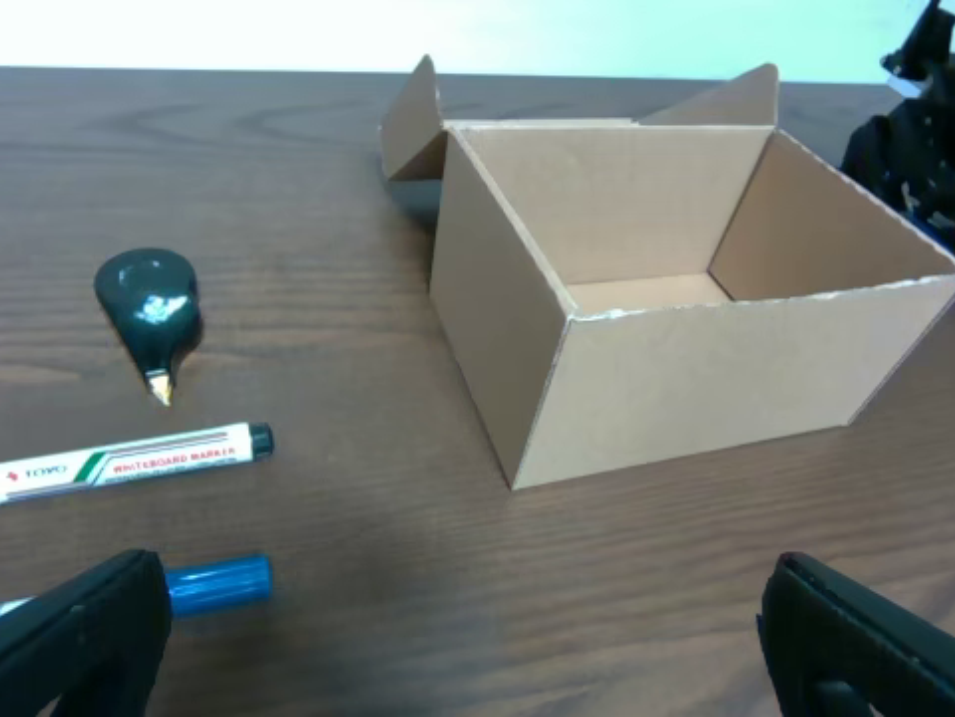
(1) how far to the box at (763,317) from the fingertips
Solution: Around 19.1 centimeters to the box.
